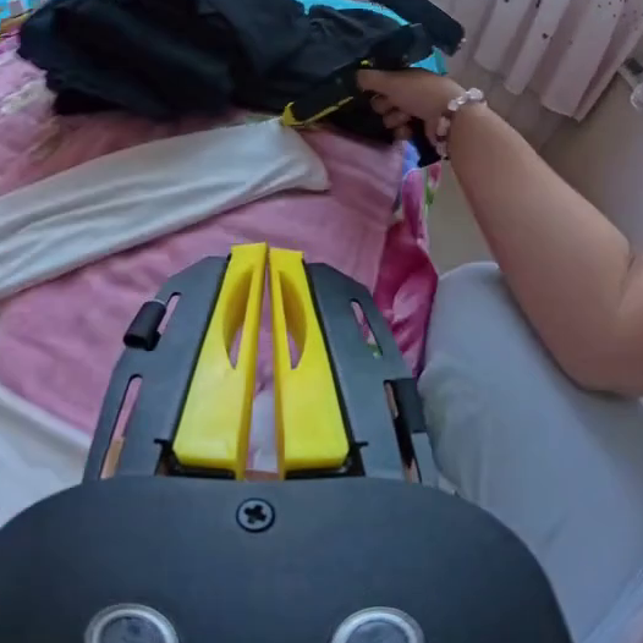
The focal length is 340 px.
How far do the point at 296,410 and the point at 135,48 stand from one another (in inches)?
17.60

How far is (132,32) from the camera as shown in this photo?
10.42 inches

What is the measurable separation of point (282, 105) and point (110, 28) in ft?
0.833

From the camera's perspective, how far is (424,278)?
1.240 ft

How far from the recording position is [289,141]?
38.5 centimetres

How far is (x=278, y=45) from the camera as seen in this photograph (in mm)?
382

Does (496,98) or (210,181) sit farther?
(496,98)

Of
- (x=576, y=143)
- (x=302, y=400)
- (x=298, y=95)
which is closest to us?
(x=302, y=400)

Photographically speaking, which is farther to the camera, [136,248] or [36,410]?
[136,248]

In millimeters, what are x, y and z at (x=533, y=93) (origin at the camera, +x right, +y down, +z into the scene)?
(1117, -1047, 1305)

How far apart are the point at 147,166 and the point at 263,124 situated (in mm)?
161

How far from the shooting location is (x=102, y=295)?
27.4 centimetres

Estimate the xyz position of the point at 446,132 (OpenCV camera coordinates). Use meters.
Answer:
(0.125, -0.171, 0.285)

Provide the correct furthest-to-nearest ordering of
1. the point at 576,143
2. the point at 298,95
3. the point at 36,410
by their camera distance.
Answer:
the point at 576,143, the point at 298,95, the point at 36,410

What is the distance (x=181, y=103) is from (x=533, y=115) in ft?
6.058

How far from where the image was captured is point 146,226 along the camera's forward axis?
304 millimetres

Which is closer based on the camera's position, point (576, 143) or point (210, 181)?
point (210, 181)

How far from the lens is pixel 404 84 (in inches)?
10.96

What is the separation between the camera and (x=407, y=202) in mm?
406

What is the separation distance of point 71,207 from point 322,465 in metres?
0.392

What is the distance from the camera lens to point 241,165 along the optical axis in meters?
0.357

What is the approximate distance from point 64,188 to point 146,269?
0.172 meters

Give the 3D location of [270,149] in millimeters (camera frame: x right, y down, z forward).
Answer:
(-58, -204, 375)
